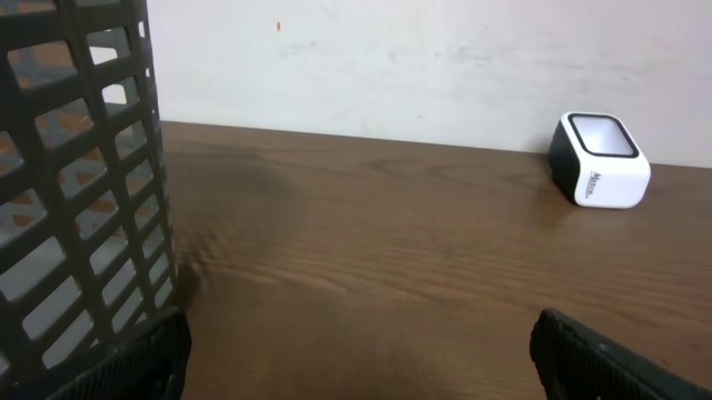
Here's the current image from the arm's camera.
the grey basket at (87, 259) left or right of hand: Left.
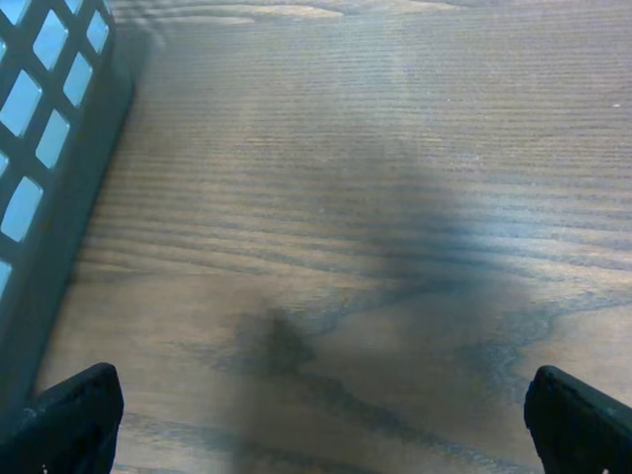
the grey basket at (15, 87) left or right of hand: Left.
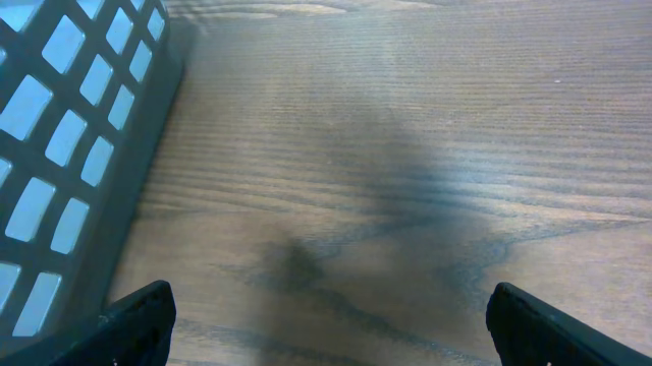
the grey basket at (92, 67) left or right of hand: Left.
